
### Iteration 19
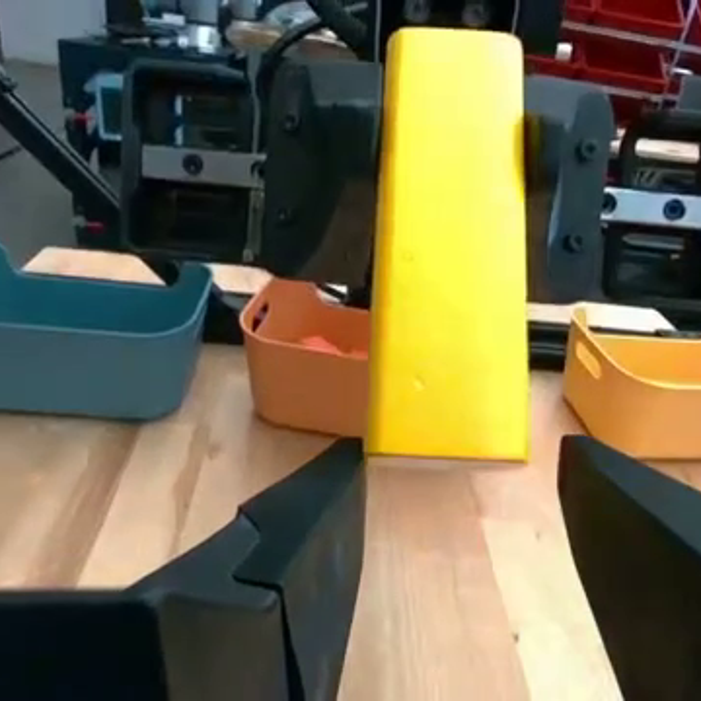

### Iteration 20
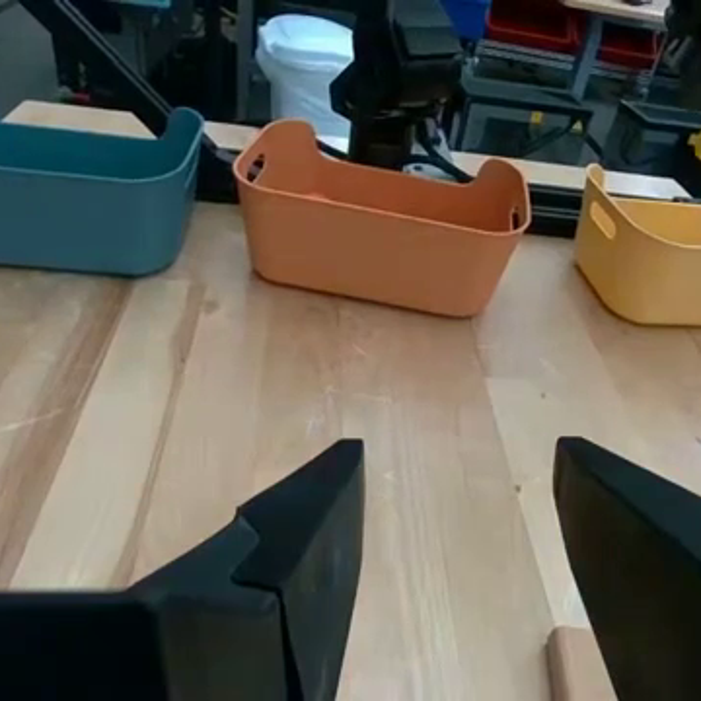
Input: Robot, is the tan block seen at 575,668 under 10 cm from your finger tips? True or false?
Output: False
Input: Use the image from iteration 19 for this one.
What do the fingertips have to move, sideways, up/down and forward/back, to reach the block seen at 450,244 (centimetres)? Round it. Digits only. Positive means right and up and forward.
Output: 0, 3, 2
